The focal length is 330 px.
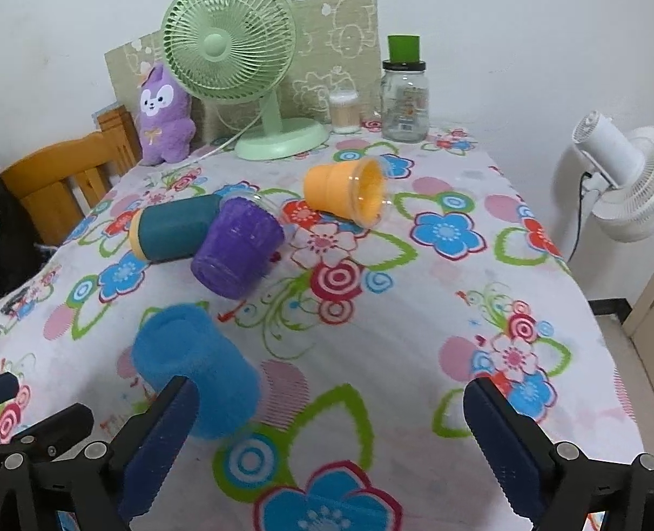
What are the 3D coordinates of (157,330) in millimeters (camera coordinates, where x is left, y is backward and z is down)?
(97, -171, 36)

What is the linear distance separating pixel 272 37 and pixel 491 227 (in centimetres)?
37.2

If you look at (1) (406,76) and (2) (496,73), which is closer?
(1) (406,76)

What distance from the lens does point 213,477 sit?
0.174m

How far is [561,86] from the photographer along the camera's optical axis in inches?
20.76

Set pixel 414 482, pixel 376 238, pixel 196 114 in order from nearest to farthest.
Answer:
pixel 414 482
pixel 376 238
pixel 196 114

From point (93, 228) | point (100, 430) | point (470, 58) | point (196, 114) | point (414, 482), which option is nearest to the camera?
point (414, 482)

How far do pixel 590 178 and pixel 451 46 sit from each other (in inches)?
15.39

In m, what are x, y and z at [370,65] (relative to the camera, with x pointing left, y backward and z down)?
(-0.084, -0.572, -0.399)

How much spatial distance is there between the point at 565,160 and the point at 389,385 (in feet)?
2.561

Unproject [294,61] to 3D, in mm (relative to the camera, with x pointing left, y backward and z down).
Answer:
(65, -575, -411)

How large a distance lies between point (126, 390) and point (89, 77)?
773mm

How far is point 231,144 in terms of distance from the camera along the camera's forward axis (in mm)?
625

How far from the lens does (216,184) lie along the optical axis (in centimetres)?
48.8

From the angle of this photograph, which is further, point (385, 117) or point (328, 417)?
point (385, 117)

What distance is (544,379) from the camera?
19.7 centimetres

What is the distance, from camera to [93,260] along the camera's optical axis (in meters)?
0.384

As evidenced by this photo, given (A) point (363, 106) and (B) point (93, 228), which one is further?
(A) point (363, 106)

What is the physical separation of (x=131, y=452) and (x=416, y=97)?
56.2cm

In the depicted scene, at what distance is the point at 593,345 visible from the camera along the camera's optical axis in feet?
0.682

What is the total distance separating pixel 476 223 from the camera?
0.344 meters

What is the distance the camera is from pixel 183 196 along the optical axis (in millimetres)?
475

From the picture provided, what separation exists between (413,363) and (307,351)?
0.261ft
